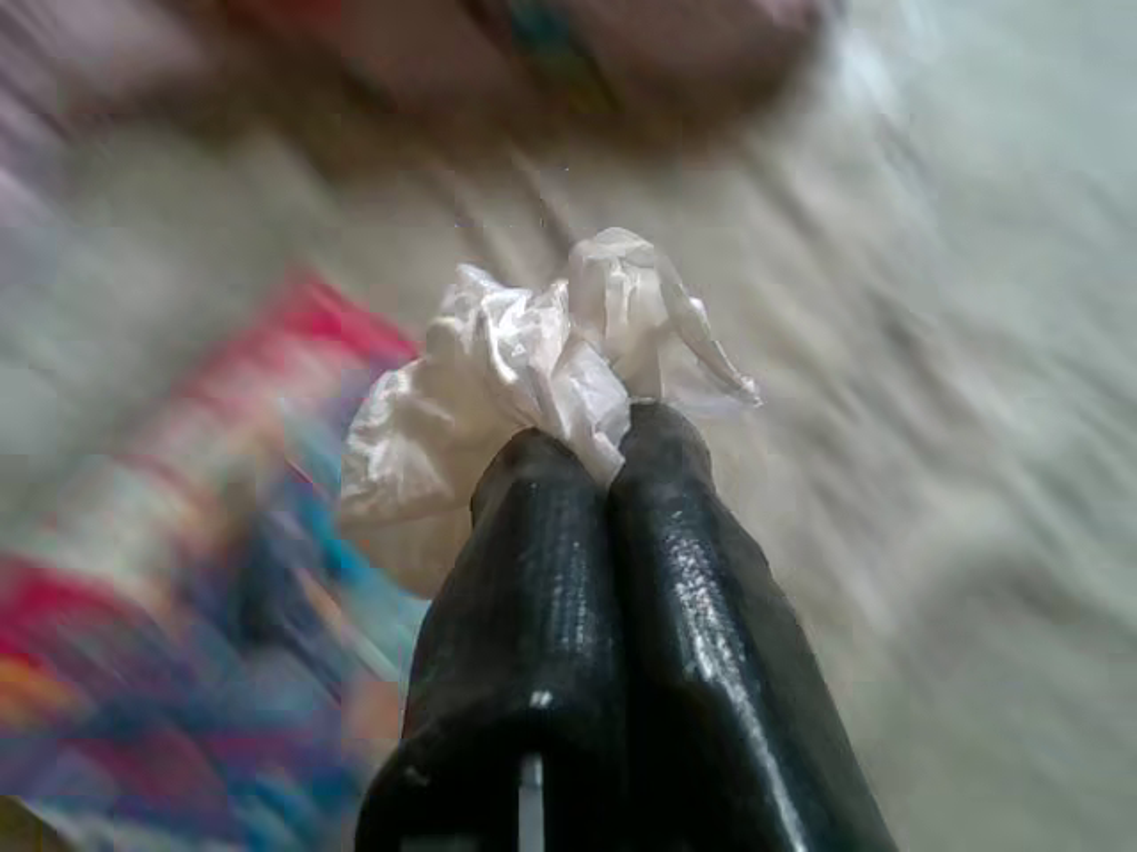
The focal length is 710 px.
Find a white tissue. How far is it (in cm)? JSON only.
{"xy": [487, 371], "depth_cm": 9.6}
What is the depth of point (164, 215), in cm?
29.4
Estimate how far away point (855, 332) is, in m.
0.309
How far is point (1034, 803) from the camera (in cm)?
23.9
